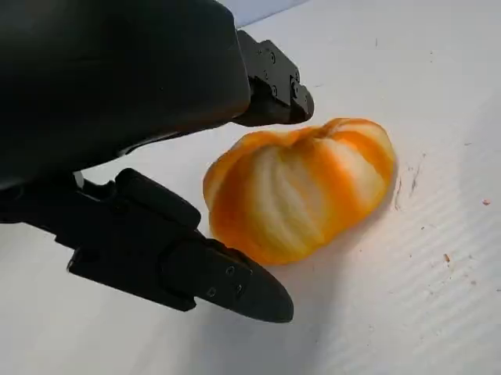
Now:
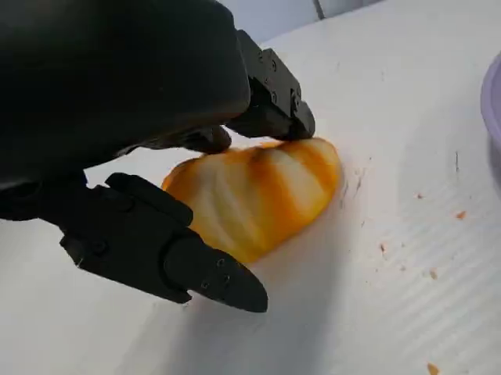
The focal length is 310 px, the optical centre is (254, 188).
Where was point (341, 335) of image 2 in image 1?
[408, 349]
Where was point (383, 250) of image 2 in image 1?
[448, 260]
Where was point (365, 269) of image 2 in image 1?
[428, 280]
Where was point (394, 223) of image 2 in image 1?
[459, 230]
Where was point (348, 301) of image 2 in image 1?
[412, 313]
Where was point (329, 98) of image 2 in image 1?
[372, 79]
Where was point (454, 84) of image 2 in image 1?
out of view
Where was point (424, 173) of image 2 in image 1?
[490, 176]
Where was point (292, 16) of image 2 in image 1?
out of view
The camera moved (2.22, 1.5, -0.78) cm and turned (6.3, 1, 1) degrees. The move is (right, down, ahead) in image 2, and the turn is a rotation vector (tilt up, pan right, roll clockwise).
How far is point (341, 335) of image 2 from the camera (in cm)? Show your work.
Match in image 1: (408, 349)
Lens distortion: small
With the camera's turn undone = (408, 349) rotated by (-6.3, -1, -1) degrees = (414, 390)
Disparity in x = 414 - 341 = 73 px
Pixels from centre = 414 - 254 = 160 px
Depth = (focal length × move right - pixels from centre × move ahead) / disparity = (310 × 2.22 - 160 × (-0.78)) / 73 = (688.2 - (-124.8)) / 73 = 813 / 73 = 11.1 cm
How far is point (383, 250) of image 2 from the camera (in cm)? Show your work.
Match in image 1: (448, 260)
Lens distortion: small
With the camera's turn undone = (448, 260) rotated by (-6.3, -1, -1) degrees = (448, 293)
Disparity in x = 448 - 383 = 65 px
Pixels from centre = 448 - 254 = 194 px
Depth = (focal length × move right - pixels from centre × move ahead) / disparity = (310 × 2.22 - 194 × (-0.78)) / 65 = (688.2 - (-151.32)) / 65 = 839.52 / 65 = 12.9 cm
